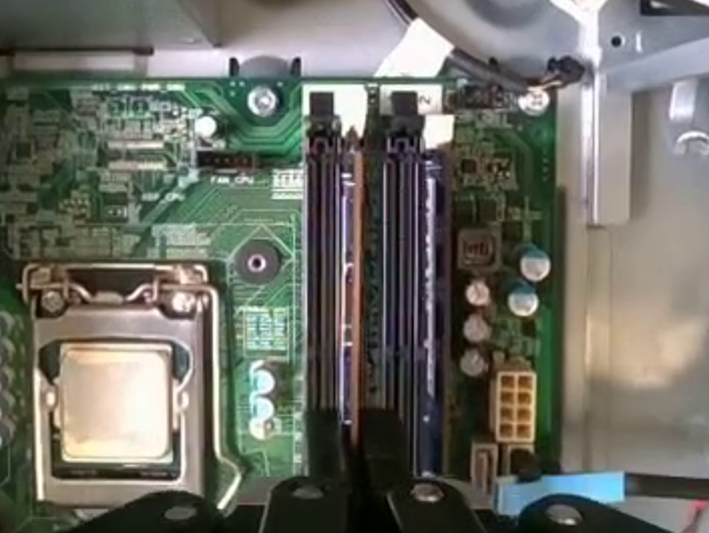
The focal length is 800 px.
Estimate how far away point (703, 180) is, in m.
0.228
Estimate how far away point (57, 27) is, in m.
0.187
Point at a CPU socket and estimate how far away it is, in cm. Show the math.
Position in the image: (127, 332)
Opposite edges: (35, 387), (215, 376)
Size in pixels = √((215 − 35)² + (387 − 376)²) = 180 px
Actual size ≈ 4.9 cm
Depth = focal length × actual size ÷ size in pixels = 800 × 4.9 ÷ 180 = 21.8 cm
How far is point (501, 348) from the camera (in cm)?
20.8
